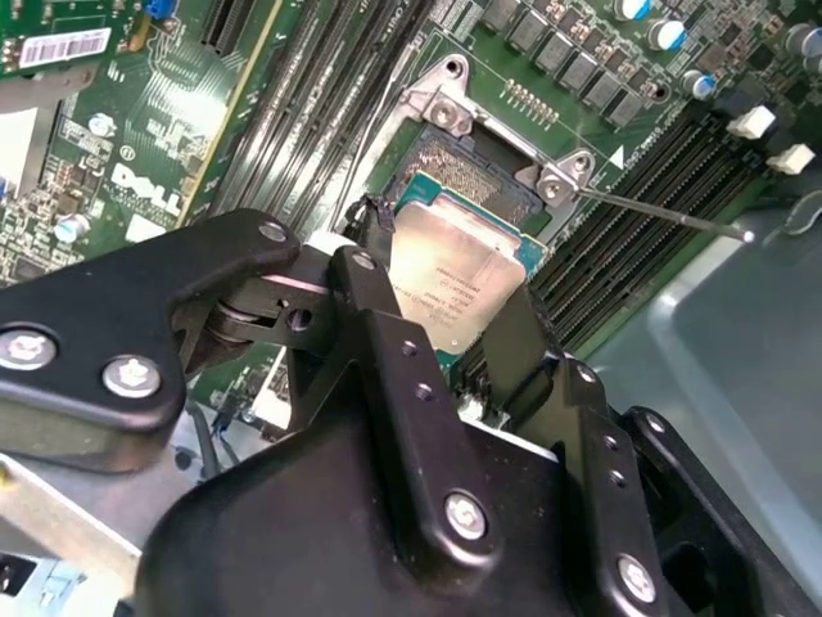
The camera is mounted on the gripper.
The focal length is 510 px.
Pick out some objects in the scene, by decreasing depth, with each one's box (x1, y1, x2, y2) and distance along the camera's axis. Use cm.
- green circuit board: [0, 0, 822, 406]; 18.3 cm
- green motherboard: [0, 0, 822, 409]; 17.6 cm
- white plastic connector: [767, 144, 816, 175]; 16.1 cm
- blue cylindrical capacitor: [682, 69, 717, 100]; 15.9 cm
- white plastic connector: [727, 105, 776, 140]; 15.5 cm
- blue cylindrical capacitor: [649, 18, 687, 51]; 15.2 cm

